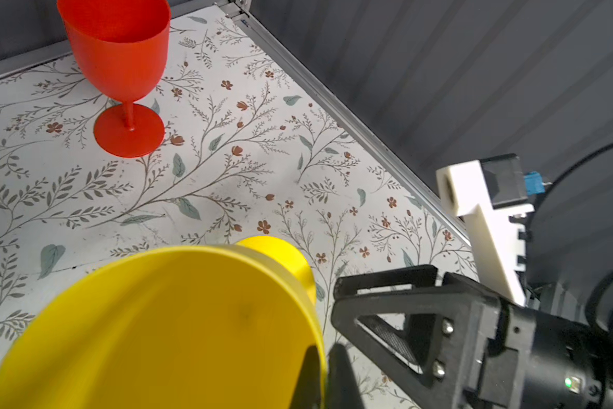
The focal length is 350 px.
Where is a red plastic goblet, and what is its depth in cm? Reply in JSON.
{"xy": [113, 12], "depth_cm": 32.9}
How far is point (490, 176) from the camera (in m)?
0.216
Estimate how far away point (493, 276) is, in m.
0.213
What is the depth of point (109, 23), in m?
0.333
